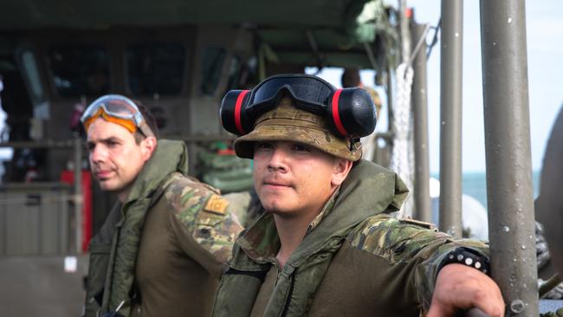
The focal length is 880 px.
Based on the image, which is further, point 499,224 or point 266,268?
point 266,268

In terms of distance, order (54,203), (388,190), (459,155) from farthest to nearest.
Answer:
(54,203)
(459,155)
(388,190)

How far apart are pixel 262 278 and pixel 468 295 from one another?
1269mm

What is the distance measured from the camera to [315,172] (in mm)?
2865

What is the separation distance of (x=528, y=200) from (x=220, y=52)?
1093 cm

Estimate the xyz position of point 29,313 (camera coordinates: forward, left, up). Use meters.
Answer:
(9.83, 2.81, -1.72)

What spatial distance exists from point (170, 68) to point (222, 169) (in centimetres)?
193

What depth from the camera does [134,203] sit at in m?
4.66

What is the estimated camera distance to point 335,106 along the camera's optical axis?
108 inches

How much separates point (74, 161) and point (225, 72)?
3234mm

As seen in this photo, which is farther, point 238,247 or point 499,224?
point 238,247

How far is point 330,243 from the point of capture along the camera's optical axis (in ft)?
8.75

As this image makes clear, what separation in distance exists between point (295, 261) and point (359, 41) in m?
9.07

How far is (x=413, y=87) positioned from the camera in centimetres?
559

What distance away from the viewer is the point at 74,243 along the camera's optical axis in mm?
10531

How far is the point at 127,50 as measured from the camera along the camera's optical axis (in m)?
12.6

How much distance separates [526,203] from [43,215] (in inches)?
372

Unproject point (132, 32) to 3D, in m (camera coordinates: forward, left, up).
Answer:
(12.50, 2.12, 1.79)

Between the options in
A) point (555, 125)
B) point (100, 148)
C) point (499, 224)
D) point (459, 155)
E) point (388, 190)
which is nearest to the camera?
point (555, 125)

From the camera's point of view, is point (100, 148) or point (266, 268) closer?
point (266, 268)

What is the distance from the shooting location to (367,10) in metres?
11.1

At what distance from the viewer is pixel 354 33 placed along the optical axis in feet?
36.3

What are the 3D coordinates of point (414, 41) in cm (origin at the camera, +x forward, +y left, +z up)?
(564, -85, 75)
